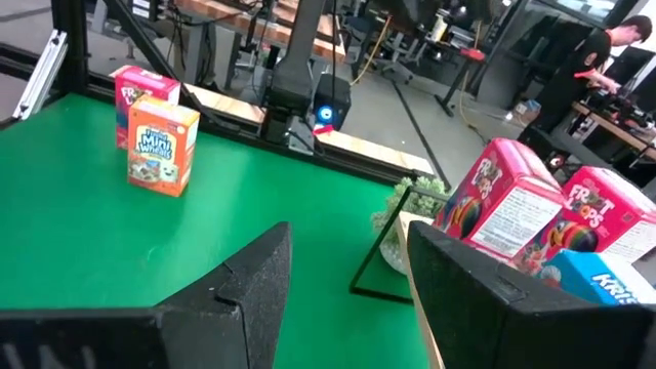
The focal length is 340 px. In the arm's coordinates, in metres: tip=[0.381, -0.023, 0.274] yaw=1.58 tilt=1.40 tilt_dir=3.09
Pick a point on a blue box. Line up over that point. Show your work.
Blue box: at (598, 277)
Where the gripper would land: below the image
Gap right in the image ~ 0.125 m
Gap up in the image ~ 0.028 m
Image right, in the arm's axes = (cos(yaw), sin(yaw)) = (cos(1.58), sin(1.58)) = (-0.009, 1.000)
Image up, in the arm's axes = (-sin(yaw), cos(yaw)) = (-1.000, -0.009)
Move = gap right * image right + gap up * image up = 0.125 * (-0.009, 1.000) + 0.028 * (-1.000, -0.009) = (-0.029, 0.125) m
New position = tip + move = (0.381, -0.023) + (-0.029, 0.125) = (0.352, 0.102) m
Distance to move = sqrt((-0.029)**2 + 0.125**2) = 0.128 m
Lined up before the move (within 0.02 m)? 0.128 >= 0.02, so no
